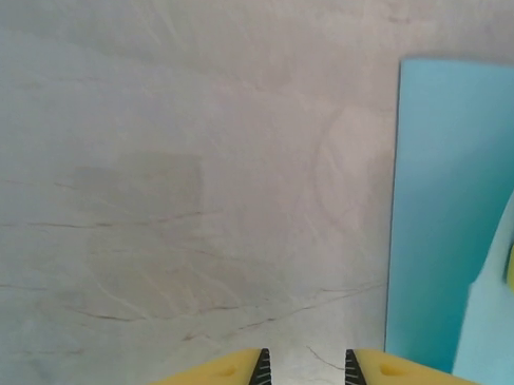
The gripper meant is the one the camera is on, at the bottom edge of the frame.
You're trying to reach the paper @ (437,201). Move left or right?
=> Right
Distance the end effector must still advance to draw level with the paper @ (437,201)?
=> 5.4 cm
